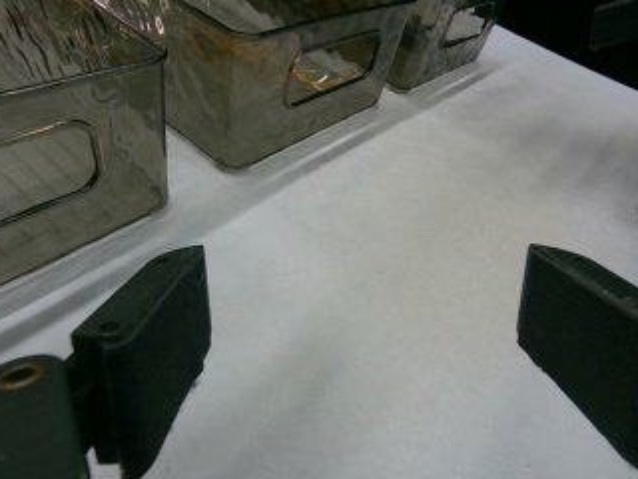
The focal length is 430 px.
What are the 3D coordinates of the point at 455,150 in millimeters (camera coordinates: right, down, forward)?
(98, -63, 306)

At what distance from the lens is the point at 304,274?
0.202 meters

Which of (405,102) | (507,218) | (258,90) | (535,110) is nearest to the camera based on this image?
(258,90)

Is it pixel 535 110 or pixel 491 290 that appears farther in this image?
pixel 535 110

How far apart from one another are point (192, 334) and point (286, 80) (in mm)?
164

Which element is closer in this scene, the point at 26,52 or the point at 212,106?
the point at 212,106

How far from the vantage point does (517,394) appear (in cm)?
18.1

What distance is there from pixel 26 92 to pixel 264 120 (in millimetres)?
117

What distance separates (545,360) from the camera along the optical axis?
0.288 ft

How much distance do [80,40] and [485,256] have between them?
0.228m

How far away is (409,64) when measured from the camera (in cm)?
33.3

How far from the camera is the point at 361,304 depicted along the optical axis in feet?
0.645

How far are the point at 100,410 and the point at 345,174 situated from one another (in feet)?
0.689

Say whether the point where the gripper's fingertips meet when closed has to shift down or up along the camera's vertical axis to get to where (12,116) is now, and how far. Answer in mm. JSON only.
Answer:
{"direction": "up", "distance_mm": 44}

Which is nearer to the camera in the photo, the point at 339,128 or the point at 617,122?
the point at 339,128

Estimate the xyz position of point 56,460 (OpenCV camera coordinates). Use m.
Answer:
(-0.029, 0.025, 0.049)

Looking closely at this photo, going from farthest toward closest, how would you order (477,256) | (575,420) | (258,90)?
(477,256), (258,90), (575,420)

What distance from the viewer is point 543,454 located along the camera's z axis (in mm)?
165

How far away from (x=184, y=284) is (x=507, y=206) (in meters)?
0.240

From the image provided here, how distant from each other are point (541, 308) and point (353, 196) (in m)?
0.167

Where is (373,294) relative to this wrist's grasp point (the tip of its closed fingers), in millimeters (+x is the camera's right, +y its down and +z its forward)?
(13, 18, 89)

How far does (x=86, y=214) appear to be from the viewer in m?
0.175

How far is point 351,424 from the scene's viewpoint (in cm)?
15.8

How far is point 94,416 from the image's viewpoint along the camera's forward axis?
0.220 ft

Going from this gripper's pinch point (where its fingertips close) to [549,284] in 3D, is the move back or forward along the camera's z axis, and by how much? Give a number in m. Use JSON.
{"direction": "back", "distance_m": 0.029}

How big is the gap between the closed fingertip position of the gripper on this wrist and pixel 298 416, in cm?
7.4

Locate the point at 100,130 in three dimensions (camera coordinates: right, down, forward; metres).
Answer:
(-0.078, -0.039, 0.156)
